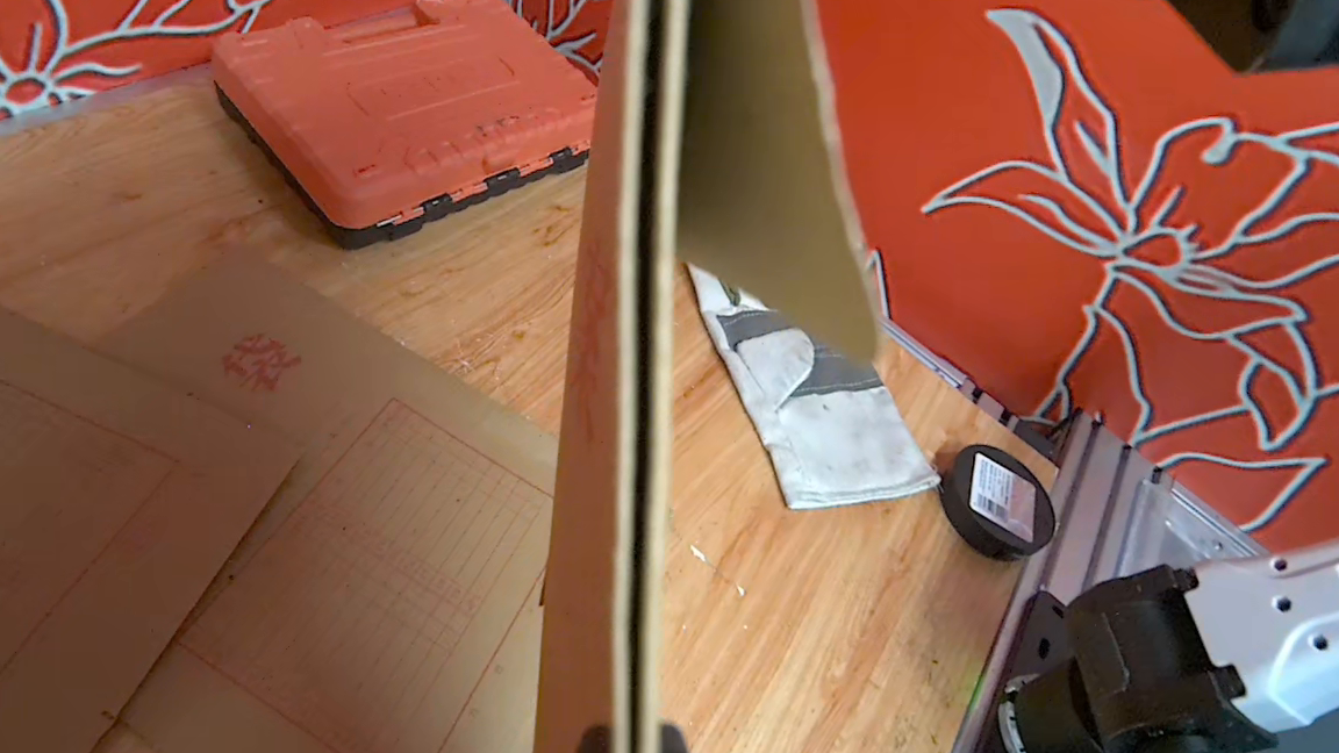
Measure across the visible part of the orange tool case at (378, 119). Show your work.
Real size ≈ 27.0 cm
Edges: (264, 148), (579, 70)
Size in the image = sqrt((579 - 264)^2 + (148 - 70)^2) = 325 px
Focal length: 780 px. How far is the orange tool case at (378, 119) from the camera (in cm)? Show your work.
Depth = focal length * real size / size in the image = 780 * 27.0 / 325 = 64.8 cm
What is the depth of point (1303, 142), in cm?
52.9
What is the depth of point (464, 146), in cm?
58.4
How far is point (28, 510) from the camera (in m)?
0.39
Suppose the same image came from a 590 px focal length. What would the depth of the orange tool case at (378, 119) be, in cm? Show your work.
Depth = focal length * real size / size in the image = 590 * 27.0 / 325 = 49.0 cm
